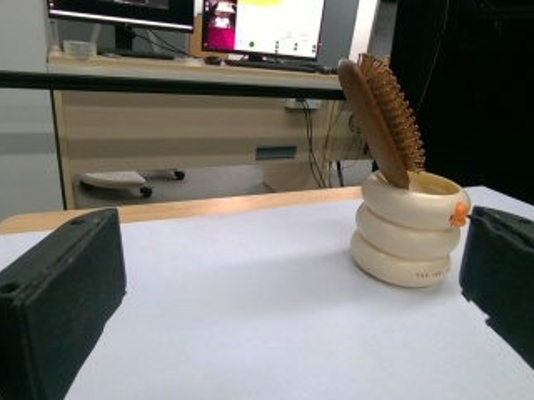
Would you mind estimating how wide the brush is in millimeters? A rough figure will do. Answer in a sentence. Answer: The span of the brush from edge to edge is 45 mm.
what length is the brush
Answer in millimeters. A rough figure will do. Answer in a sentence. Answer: Measured along its longest side, the brush is about 103 mm.
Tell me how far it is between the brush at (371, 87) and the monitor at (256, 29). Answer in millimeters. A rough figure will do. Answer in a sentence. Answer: The 3D distance between the brush at (371, 87) and the monitor at (256, 29) comes to 1638 mm.
